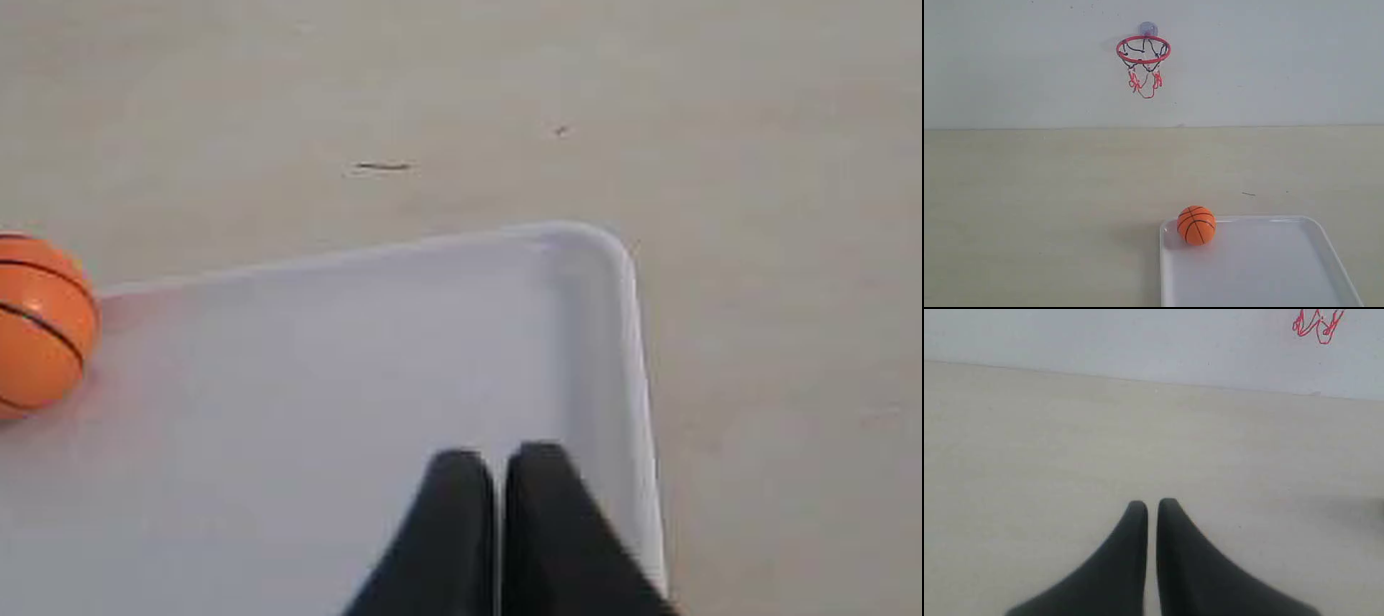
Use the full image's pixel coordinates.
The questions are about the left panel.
**Could you tell me the side and height adjustment to line the gripper up with the tray at (x=202, y=611)?
(A) 7.7 cm to the left; 14.6 cm up (B) 7.7 cm to the left; 14.6 cm down (C) 7.7 cm to the right; 14.6 cm down (D) 7.7 cm to the right; 14.6 cm up**
B

**What's the range from the camera to the tray at (x=202, y=611)?
(A) 33.2 cm (B) 69.9 cm**
A

